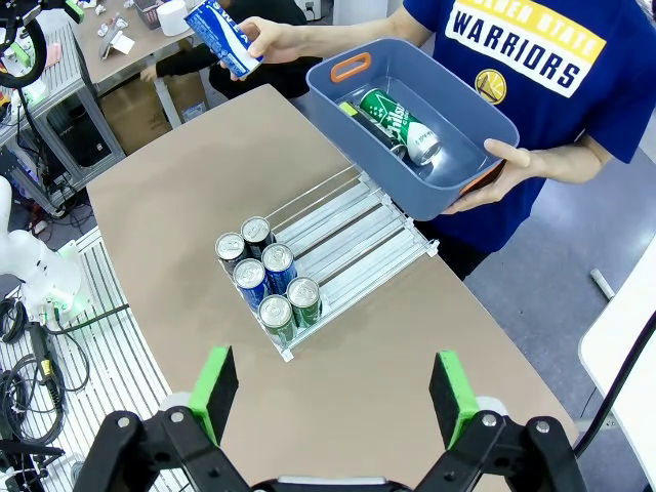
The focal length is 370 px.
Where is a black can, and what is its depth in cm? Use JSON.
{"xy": [258, 236], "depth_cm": 62.7}
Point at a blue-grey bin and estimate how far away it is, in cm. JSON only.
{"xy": [391, 66], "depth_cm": 55.9}
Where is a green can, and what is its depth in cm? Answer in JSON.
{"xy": [408, 130], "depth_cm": 48.7}
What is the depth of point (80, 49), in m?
1.485
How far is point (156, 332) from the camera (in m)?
0.677
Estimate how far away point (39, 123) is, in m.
1.286
